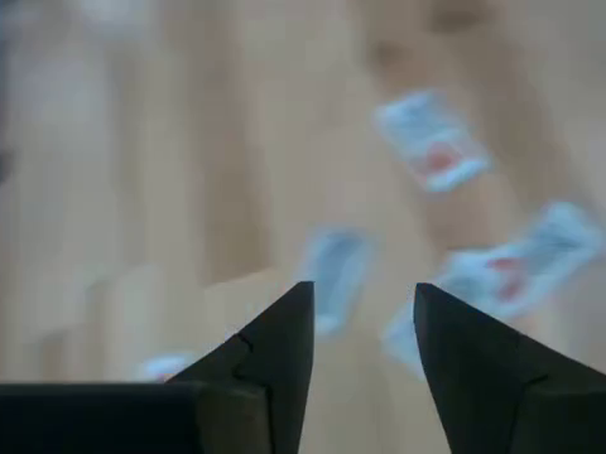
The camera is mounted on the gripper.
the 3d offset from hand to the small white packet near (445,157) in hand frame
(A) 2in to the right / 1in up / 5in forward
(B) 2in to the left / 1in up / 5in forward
(A)
